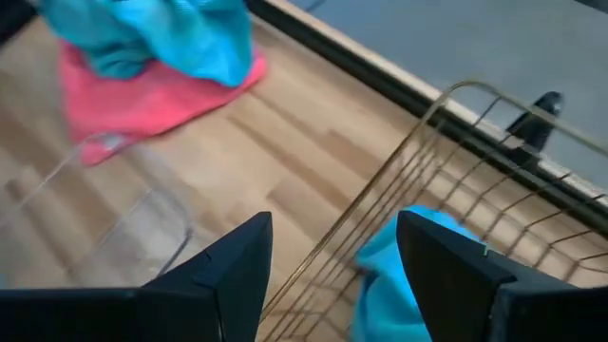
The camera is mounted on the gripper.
As seen in the frame, on which horizontal side of the fingertips is the pink towel seen at (134, 108)?
A) right B) left
B)
From the camera's view, does the gripper sit left or right of the blue towel seen at (186, 32)?
A) left B) right
B)
In the photo, compared with the pink towel seen at (134, 108), is the blue towel seen at (186, 32) down or up?
A) down B) up
B)
